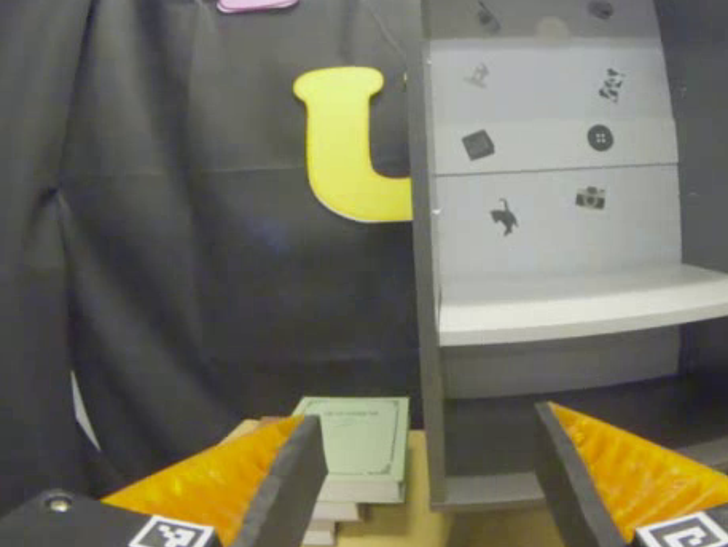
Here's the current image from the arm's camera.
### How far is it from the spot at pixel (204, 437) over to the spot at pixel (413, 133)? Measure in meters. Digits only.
0.961

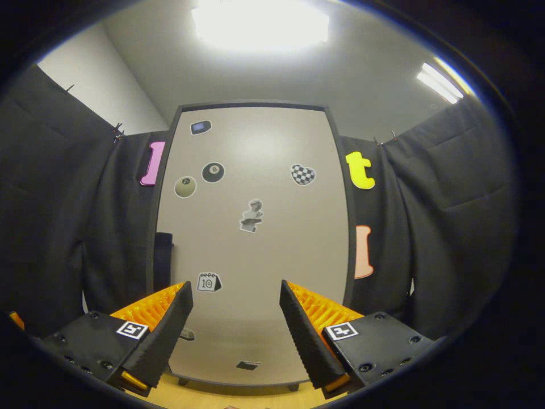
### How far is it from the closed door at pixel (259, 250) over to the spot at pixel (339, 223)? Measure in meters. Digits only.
0.150

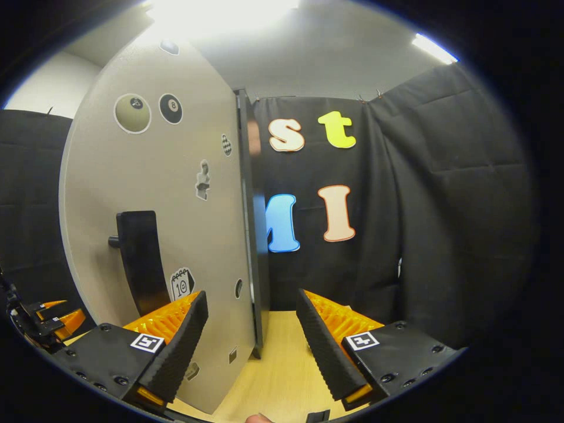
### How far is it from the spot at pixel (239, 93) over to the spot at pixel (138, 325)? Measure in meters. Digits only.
0.520

